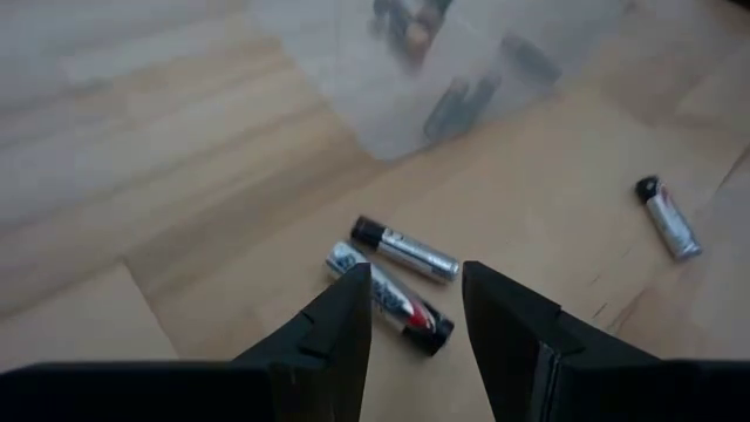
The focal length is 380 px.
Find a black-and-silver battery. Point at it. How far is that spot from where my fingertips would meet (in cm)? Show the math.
Where the fingertips would meet: at (412, 280), depth ≈ 11.0 cm
Black-and-silver battery: at (420, 322), depth ≈ 12.8 cm
Forward = object depth − fingertip depth = 12.8 − 11.0 = 1.8 cm
Right of the fingertips ≈ 0.4 cm
Down from the fingertips ≈ 1.8 cm
Distance = √(forward² + right² + down²) = √(1.8² + 0.4² + 1.8²) = 2.6 cm
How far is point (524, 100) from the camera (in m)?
0.22
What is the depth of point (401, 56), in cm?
22.6
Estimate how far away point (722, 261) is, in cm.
18.0
